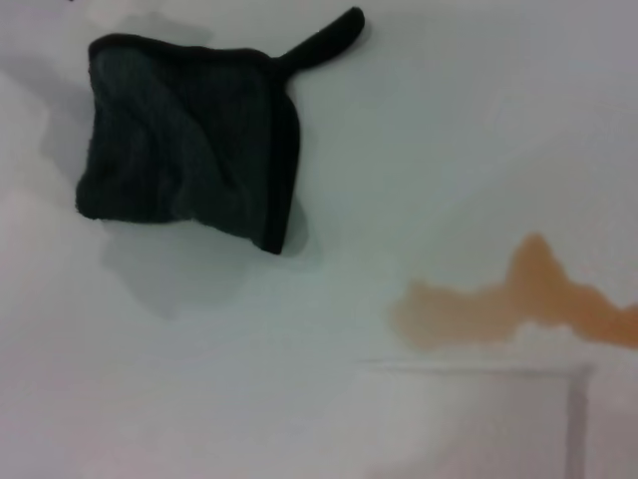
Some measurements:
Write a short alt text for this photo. A dark cloth with a hanging loop lies on a white surface near an orange-brown stain.
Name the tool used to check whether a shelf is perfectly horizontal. A spirit level
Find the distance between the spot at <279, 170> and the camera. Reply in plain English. The spot at <279, 170> sits 26.6cm from the camera.
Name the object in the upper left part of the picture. A dark cloth
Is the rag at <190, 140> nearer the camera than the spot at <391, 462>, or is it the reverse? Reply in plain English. Of the spot at <391, 462> and the rag at <190, 140>, the one nearer the lens is the spot at <391, 462>.
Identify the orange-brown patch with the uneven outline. It looks like a stain or spill on the white surface.
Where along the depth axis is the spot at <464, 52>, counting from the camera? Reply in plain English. Judging by eye, the spot at <464, 52> is 27.4cm from the camera.
